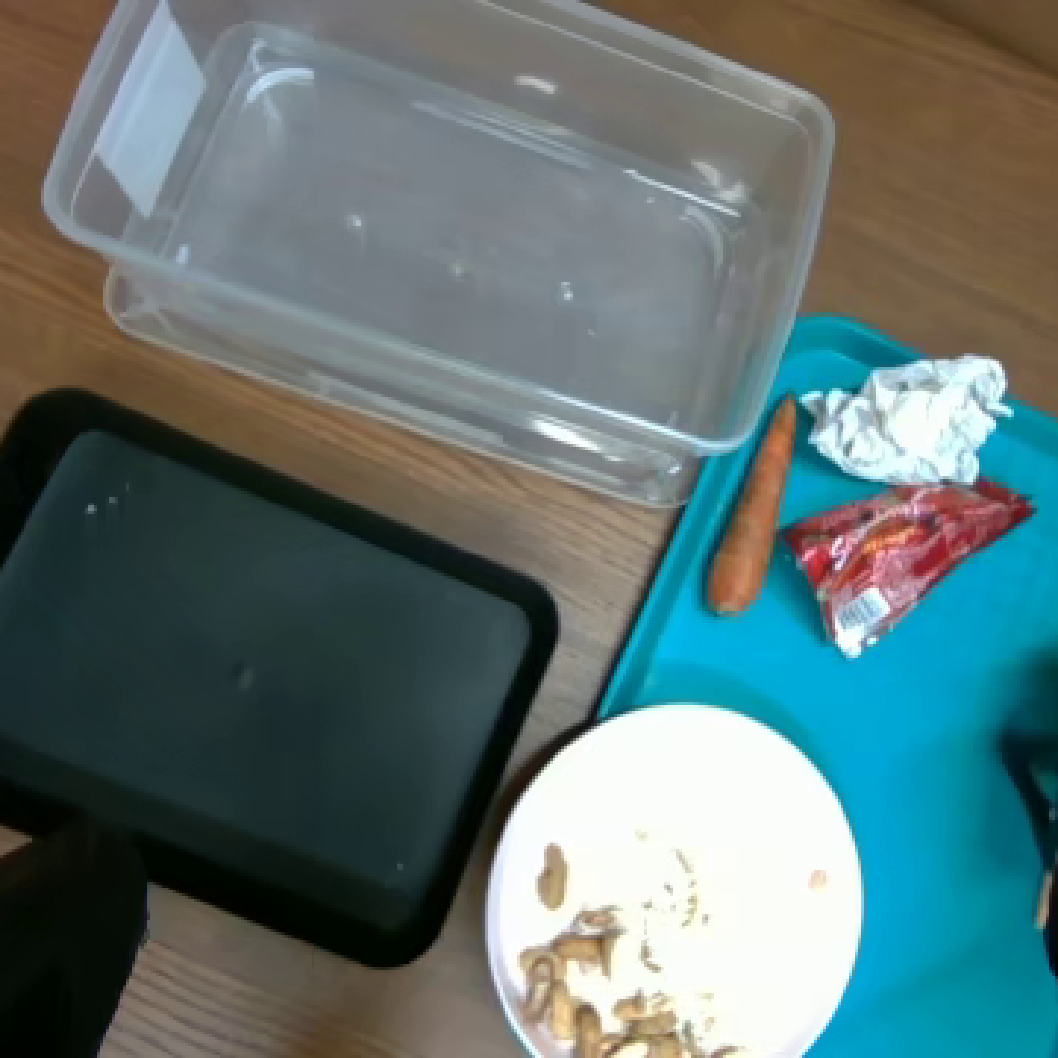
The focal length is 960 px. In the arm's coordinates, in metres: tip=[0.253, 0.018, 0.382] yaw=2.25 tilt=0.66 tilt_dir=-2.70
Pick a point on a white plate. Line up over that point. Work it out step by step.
White plate: at (686, 780)
Going straight down, the gripper lands at: (455, 743)
Offset right in the picture: about 0.114 m
Offset up in the picture: about -0.018 m
Picture right, in the arm's axes = (cos(yaw), sin(yaw)) = (cos(2.25), sin(2.25)) = (-0.628, 0.778)
Picture up, in the arm's axes = (-sin(yaw), cos(yaw)) = (-0.778, -0.628)
Move = offset right * picture right + offset up * picture up = 0.114 * (-0.628, 0.778) + (-0.018) * (-0.778, -0.628) = (-0.058, 0.100) m
Goal = tip + move = (0.253, 0.018) + (-0.058, 0.100) = (0.195, 0.118) m
Length of the move = sqrt((-0.058)^2 + 0.100^2) = 0.116 m
Already lined up (within 0.02 m)? 0.116 >= 0.02, so no
